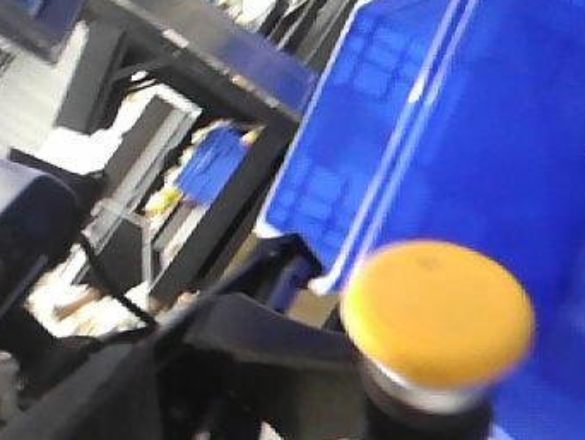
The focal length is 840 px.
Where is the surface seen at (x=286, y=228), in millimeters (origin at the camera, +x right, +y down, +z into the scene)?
(-7, 11, 1075)

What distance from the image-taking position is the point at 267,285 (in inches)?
11.39

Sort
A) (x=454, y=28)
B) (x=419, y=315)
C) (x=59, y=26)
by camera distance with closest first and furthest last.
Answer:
(x=419, y=315) → (x=454, y=28) → (x=59, y=26)

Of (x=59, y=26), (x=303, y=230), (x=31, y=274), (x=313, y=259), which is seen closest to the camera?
(x=31, y=274)

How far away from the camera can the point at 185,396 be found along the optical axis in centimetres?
25.3

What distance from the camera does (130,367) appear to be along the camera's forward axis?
10.8 centimetres

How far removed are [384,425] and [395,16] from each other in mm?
881

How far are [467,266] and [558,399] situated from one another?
1.461 ft

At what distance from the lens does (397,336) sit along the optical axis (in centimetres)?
16.3

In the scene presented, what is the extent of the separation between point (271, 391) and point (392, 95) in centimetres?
86.5

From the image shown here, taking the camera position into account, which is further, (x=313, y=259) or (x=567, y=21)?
(x=567, y=21)

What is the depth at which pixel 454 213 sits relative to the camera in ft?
2.015

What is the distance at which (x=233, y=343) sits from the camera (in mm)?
240

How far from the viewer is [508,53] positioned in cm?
60.6

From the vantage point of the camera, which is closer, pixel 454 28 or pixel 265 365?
pixel 265 365

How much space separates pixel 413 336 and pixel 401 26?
91.8 cm

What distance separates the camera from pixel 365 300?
171mm

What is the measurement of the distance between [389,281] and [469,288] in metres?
0.017

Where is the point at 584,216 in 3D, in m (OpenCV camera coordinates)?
(0.224, -0.002, 0.631)

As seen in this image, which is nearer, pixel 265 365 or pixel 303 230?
pixel 265 365

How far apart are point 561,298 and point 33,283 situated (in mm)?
467

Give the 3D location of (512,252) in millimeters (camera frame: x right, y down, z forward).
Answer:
(166, 25, 625)

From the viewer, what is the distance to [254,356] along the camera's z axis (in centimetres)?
23.5
